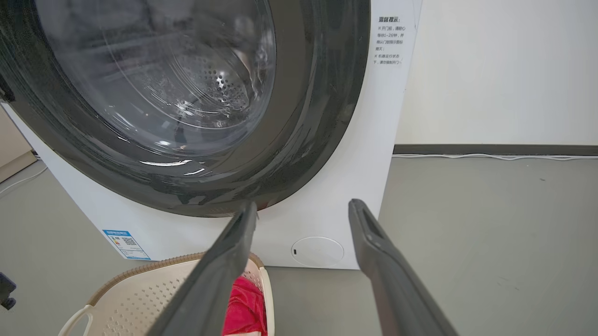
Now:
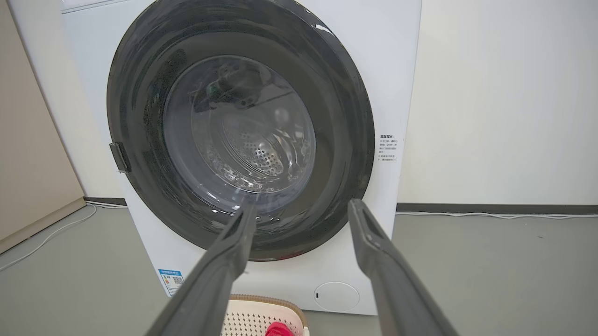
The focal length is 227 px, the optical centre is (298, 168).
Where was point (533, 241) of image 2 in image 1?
[536, 183]
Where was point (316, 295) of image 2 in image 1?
[294, 251]
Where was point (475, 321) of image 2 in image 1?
[473, 271]
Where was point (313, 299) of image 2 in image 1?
[291, 256]
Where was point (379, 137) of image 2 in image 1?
[377, 22]
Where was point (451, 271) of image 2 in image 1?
[447, 217]
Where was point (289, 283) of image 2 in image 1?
[259, 240]
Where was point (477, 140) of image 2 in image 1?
[489, 66]
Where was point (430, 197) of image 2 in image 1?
[426, 137]
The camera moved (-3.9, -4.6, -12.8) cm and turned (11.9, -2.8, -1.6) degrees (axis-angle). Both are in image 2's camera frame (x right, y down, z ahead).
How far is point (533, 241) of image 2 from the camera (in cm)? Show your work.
Match in image 1: (536, 183)
Lens distortion: too large to triangulate
Depth ≈ 73.2 cm
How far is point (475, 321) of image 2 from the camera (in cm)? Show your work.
Match in image 1: (473, 271)
Lens distortion: too large to triangulate
Depth ≈ 53.0 cm
